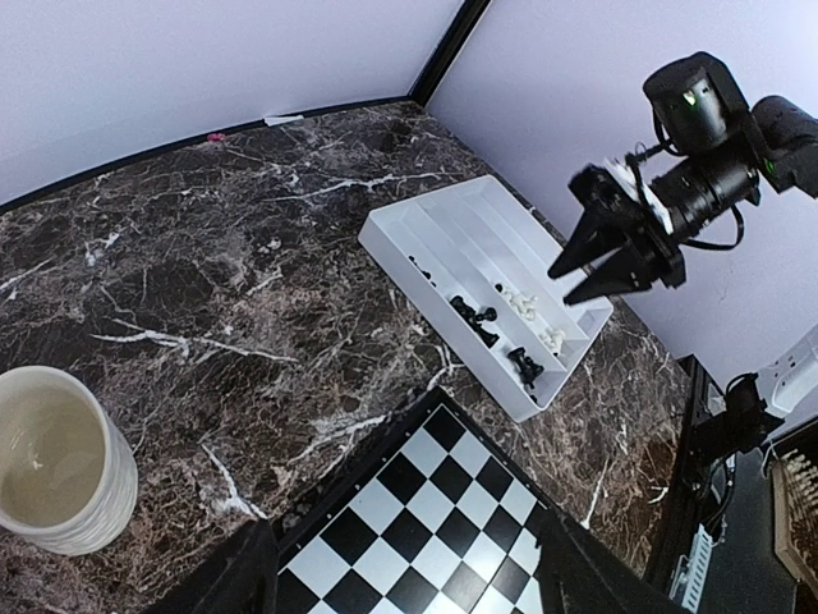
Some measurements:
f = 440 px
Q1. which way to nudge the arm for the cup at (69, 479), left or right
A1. Left.

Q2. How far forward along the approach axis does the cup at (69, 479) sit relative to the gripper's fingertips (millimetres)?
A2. Around 88 millimetres.

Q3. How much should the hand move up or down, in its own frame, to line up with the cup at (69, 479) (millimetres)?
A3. Down by 102 millimetres.

